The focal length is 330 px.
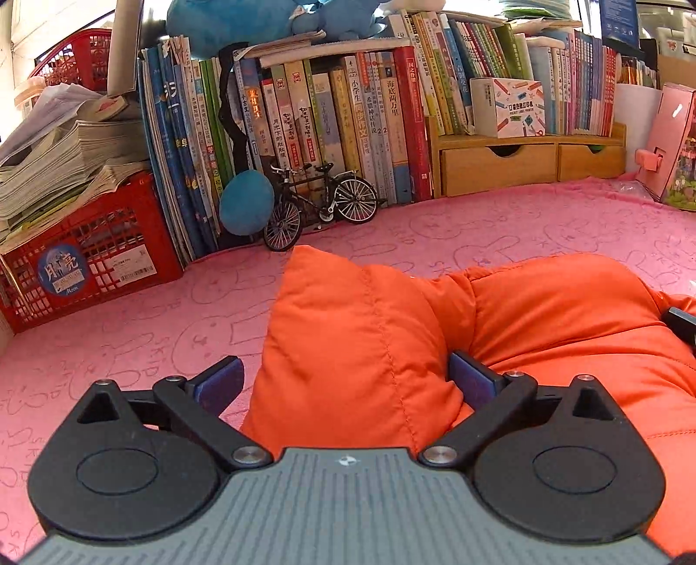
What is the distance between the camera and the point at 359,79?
36.8 centimetres

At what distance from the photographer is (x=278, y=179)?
0.39 metres

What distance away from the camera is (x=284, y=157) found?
38.8 cm

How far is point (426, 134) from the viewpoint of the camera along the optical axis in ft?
1.30

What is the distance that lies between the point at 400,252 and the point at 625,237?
298 mm

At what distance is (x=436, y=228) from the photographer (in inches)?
14.63

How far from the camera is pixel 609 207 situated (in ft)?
1.21

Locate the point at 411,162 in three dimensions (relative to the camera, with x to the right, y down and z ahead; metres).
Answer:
(0.091, -0.167, 0.429)

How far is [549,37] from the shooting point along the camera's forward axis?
1.184ft

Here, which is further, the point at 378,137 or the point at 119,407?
the point at 378,137

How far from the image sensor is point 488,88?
1.232 feet

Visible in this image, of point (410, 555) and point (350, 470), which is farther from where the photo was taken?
point (350, 470)

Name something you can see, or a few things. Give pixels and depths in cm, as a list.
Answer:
- pink bench (131, 330): 28.2 cm

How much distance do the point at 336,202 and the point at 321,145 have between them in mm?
84

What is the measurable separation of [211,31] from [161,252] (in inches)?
11.02

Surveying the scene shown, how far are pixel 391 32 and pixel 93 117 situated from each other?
16.20 inches

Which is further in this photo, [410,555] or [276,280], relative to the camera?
[276,280]

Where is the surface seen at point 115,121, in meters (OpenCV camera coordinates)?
(-0.281, -0.195, 0.284)
